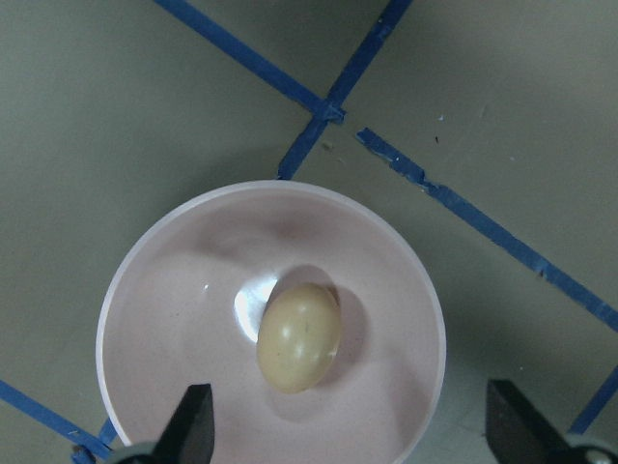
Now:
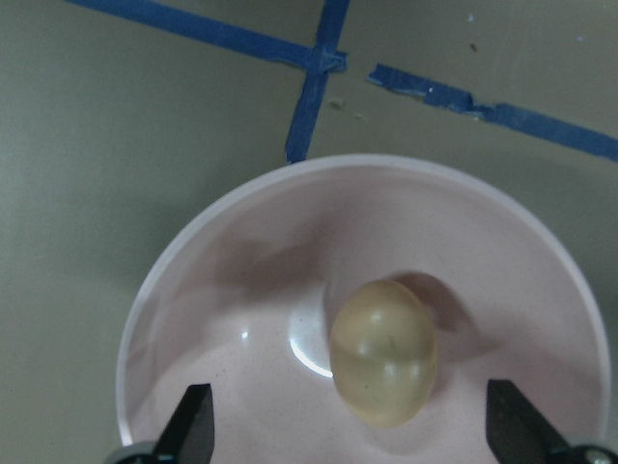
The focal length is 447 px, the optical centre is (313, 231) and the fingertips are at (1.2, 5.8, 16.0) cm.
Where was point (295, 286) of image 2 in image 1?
[254, 266]
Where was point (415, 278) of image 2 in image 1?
[341, 291]
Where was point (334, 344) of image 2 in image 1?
[266, 316]
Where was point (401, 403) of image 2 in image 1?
[299, 376]
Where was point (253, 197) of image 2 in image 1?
[245, 193]
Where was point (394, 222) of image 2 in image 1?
[339, 245]
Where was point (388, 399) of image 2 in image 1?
[291, 369]
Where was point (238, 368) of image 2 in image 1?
[189, 315]
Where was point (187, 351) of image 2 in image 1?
[159, 287]
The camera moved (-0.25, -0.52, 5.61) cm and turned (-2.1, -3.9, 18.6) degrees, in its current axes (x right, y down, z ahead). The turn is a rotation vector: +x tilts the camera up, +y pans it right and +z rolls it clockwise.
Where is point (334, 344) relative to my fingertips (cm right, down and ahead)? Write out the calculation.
Same point in image 1: (266, 316)
Lens distortion: small
Without the rotation = (266, 316) rotated by (2.1, 3.9, -18.6) degrees = (323, 305)
Parallax in y = 305 - 344 = -39 px
Pixels from centre = 305 - 231 = 74 px
Depth = (focal length * move down - pixels from centre * move ahead) / parallax = (447 * (-0.52) - 74 * 5.61) / (-39) = (-232.44 - 415.14) / (-39) = -647.58 / (-39) = 16.6 cm
Right of the camera = (x - centre x) * depth / focal length = (334 - 313) * 16.6 / 447 = 0.8 cm
Down from the camera = (y - centre y) * depth / focal length = (344 - 231) * 16.6 / 447 = 4.2 cm
From the fingertips = (right, down, depth) - fingertips = (0.8, 4.2, 16.6) - (1.2, 5.8, 16.0) = (-0.4, -1.6, 0.6) cm
Between the fingers? maybe
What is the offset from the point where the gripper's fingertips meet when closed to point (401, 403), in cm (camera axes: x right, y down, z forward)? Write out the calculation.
Same point in image 1: (299, 376)
Lens distortion: small
Without the rotation = (299, 376) rotated by (2.1, 3.9, -18.6) degrees = (373, 351)
Parallax in y = 351 - 403 = -52 px
Pixels from centre = 351 - 231 = 120 px
Depth = (focal length * move down - pixels from centre * move ahead) / parallax = (447 * (-0.52) - 120 * 5.61) / (-52) = (-232.44 - 673.2) / (-52) = -905.64 / (-52) = 17.4 cm
Right of the camera = (x - centre x) * depth / focal length = (401 - 313) * 17.4 / 447 = 3.4 cm
Down from the camera = (y - centre y) * depth / focal length = (403 - 231) * 17.4 / 447 = 6.7 cm
From the fingertips = (right, down, depth) - fingertips = (3.4, 6.7, 17.4) - (1.2, 5.8, 16.0) = (2.2, 0.9, 1.4) cm
Between the fingers? maybe
